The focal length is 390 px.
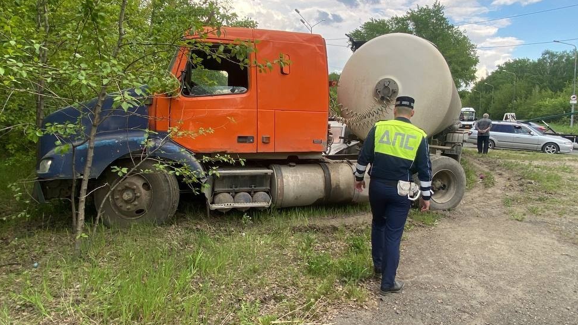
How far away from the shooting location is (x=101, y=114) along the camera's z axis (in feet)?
15.8

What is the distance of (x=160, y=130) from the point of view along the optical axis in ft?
16.2

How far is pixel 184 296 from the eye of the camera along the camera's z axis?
10.6ft

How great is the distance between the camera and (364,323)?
3029mm

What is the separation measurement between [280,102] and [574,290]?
3.83 meters

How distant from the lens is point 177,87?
13.9ft

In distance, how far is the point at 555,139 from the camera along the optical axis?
55.8 ft

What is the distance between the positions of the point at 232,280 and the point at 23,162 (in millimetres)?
5558

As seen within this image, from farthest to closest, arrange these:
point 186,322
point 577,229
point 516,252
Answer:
point 577,229, point 516,252, point 186,322

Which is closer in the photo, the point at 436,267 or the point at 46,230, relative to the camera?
the point at 436,267

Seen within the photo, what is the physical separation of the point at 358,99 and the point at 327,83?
2.47 feet

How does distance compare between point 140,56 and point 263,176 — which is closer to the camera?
point 140,56

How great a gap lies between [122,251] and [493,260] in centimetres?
397

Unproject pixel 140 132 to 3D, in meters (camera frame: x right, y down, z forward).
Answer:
(-1.80, -0.37, 4.92)

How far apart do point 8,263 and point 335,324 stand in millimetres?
3170

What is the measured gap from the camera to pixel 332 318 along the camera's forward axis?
3068 mm

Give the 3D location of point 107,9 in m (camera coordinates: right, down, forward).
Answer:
(-1.75, -1.48, 3.88)

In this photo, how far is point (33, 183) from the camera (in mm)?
5127

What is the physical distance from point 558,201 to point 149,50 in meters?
7.31

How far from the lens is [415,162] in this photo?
3533 millimetres

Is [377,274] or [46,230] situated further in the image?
[46,230]

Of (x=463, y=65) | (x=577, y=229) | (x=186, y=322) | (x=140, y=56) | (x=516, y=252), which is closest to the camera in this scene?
(x=186, y=322)

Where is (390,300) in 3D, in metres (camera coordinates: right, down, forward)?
(0.90, 1.21, 3.38)
